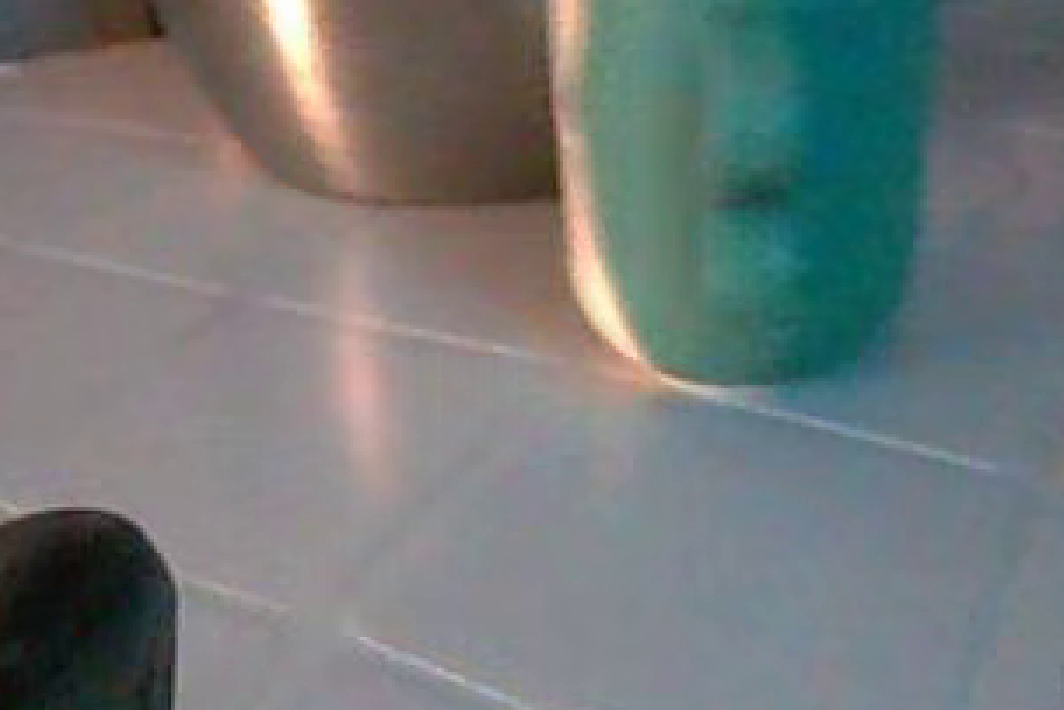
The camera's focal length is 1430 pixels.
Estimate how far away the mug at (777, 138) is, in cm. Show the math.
True span ≈ 7.3 cm
Opposite edges: (558, 138), (929, 138)
Span in the image = 929 - 558 = 371 px
Distance = focal length × true span / span in the image = 1430 × 7.3 / 371 = 28.1 cm
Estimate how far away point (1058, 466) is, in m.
0.28
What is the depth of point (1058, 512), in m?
0.26
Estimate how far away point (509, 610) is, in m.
0.25
